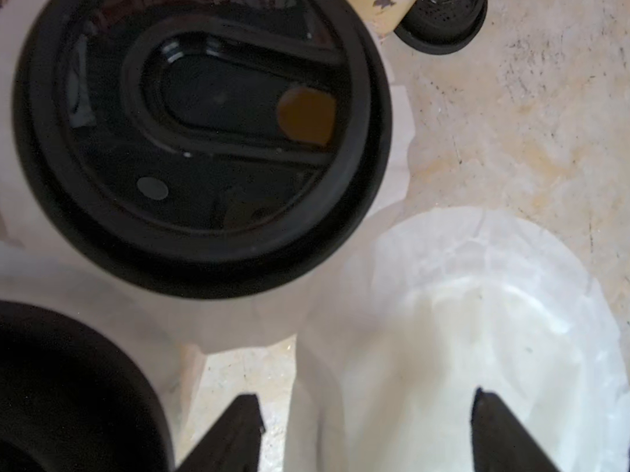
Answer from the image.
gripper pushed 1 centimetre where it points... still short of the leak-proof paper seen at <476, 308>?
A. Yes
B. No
A. Yes
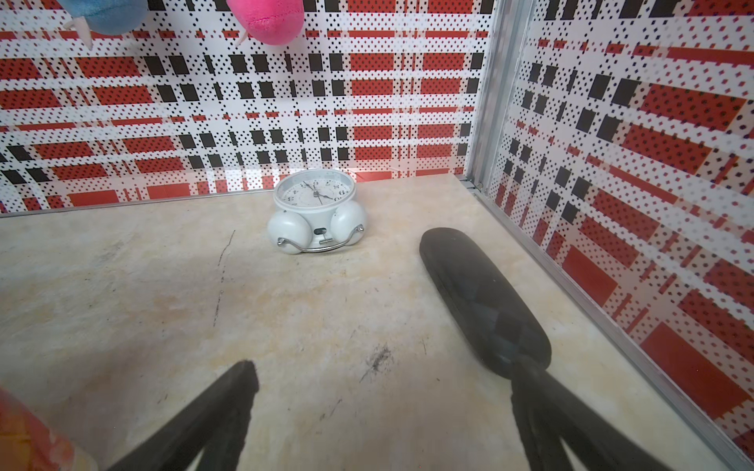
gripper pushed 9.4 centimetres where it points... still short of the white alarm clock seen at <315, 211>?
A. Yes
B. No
A. Yes
